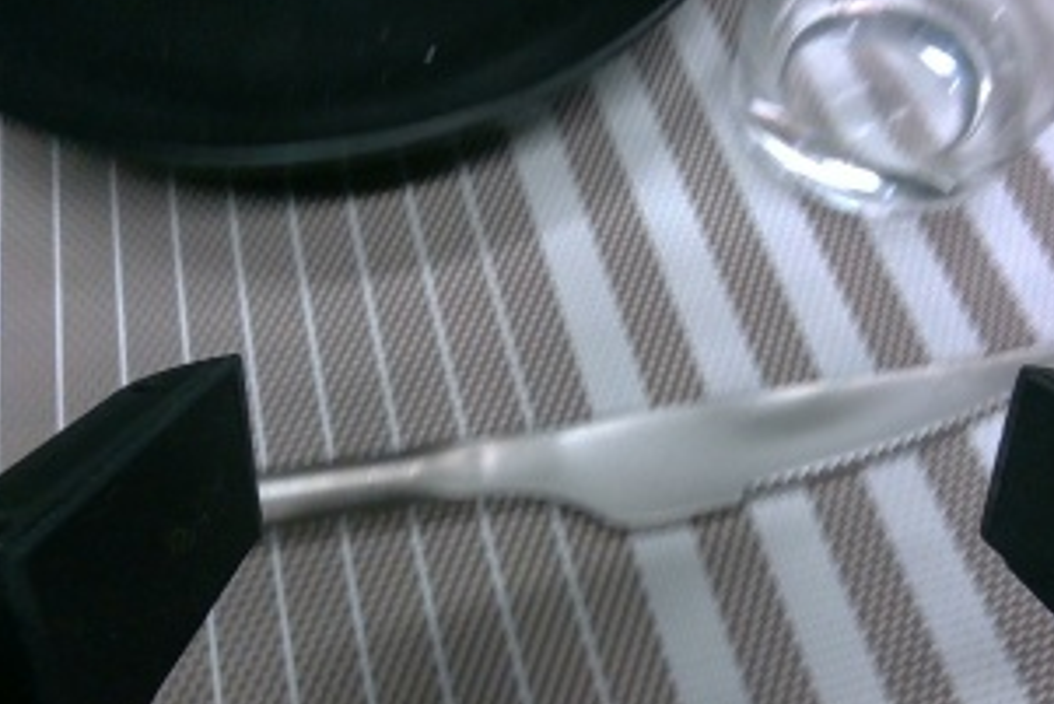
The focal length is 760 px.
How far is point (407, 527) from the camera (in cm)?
14.1
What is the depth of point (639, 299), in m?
0.158
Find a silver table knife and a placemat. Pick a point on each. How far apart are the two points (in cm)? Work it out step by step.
Silver table knife: at (649, 467), depth ~ 14.0 cm
Placemat: at (803, 639), depth ~ 13.3 cm
Gap in the image plane ~ 3.9 cm
Depth gap = 14.0 - 13.3 = 0.7 cm
Distance = sqrt(gap in the image plane**2 + depth gap**2) = sqrt(3.9**2 + 0.7**2) = 4.0 cm
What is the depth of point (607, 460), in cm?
14.0
